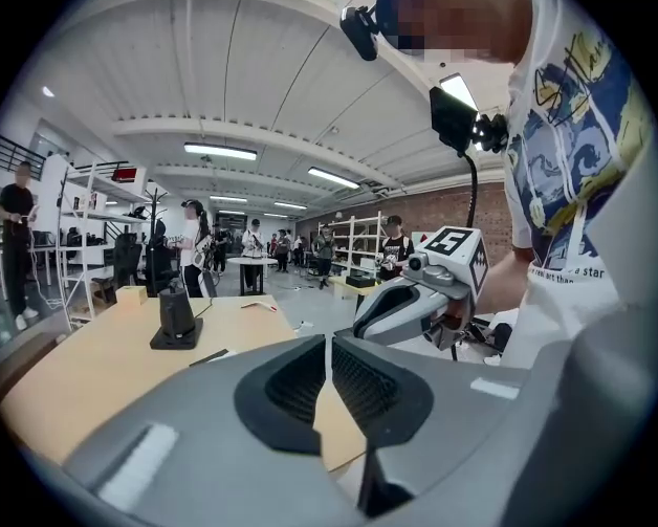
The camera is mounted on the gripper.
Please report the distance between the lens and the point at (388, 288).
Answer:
It's roughly 20.4 cm from the lens.
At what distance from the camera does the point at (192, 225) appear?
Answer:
143.9 cm or so.
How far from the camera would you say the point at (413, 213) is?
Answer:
The depth is 323.5 cm.
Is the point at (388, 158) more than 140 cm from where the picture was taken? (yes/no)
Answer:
yes
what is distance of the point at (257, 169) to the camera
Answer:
The depth is 321.0 cm.
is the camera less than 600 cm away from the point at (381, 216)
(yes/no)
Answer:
yes
